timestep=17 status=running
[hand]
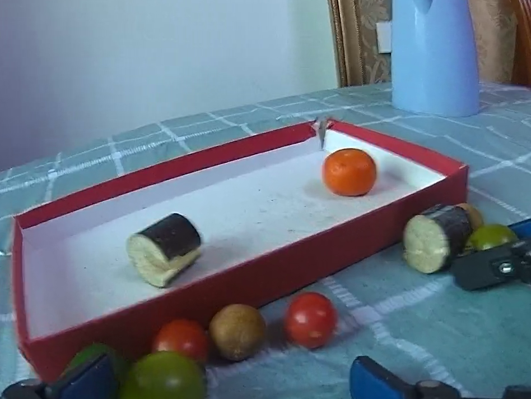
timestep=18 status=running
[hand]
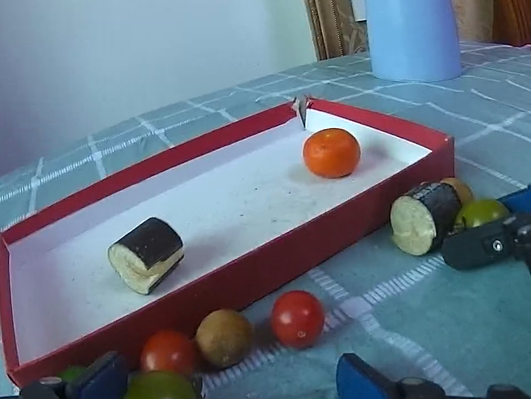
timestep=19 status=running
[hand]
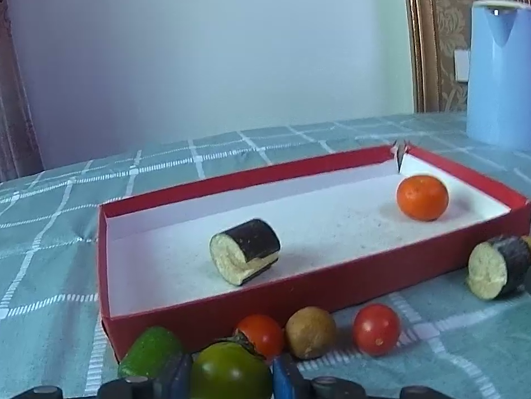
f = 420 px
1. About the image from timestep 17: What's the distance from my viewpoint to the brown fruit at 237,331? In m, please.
0.187
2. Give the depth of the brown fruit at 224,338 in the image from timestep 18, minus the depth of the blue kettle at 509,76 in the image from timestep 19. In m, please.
-0.296
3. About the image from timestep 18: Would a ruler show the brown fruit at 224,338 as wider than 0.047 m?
Nope
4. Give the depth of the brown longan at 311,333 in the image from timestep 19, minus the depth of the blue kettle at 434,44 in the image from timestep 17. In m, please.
-0.306
